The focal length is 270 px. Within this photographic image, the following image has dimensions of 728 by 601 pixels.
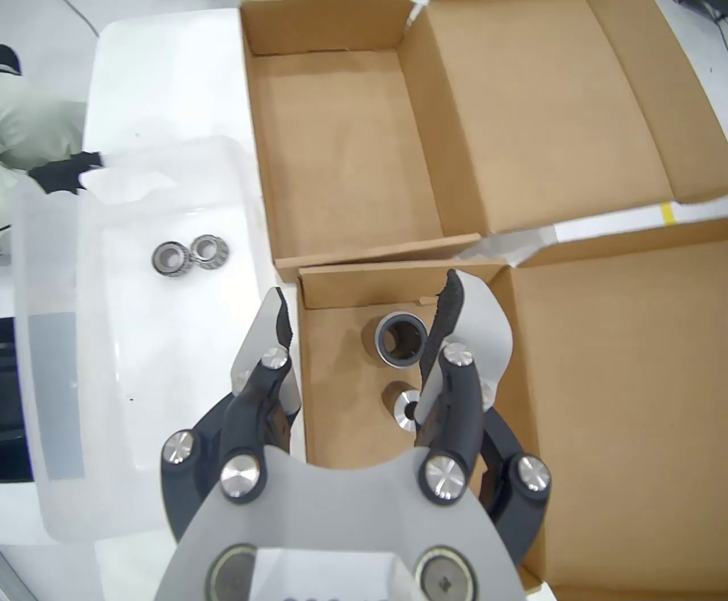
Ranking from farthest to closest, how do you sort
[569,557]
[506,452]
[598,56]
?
[598,56], [569,557], [506,452]

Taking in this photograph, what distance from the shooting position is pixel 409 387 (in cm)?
28.1

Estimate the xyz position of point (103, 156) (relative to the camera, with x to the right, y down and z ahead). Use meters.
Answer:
(-0.204, -0.109, 0.211)

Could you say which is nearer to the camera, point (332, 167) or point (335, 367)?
point (335, 367)

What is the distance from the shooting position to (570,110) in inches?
10.59

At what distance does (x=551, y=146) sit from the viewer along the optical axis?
0.27m

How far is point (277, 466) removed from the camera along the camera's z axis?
6.0 cm

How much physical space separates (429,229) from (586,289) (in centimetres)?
16.8

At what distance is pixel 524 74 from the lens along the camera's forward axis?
0.918 feet

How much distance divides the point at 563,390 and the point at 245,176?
0.37m

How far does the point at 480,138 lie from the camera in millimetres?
278

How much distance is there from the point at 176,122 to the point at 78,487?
653mm

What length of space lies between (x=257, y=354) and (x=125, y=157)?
0.785 ft

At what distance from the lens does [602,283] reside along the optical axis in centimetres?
22.0

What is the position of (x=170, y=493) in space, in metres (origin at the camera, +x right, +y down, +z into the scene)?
(-0.045, 0.050, 0.063)

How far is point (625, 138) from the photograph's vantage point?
0.26m

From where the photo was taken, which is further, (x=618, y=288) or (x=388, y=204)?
(x=388, y=204)

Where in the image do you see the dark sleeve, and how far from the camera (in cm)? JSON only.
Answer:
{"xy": [401, 341], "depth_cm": 27.6}
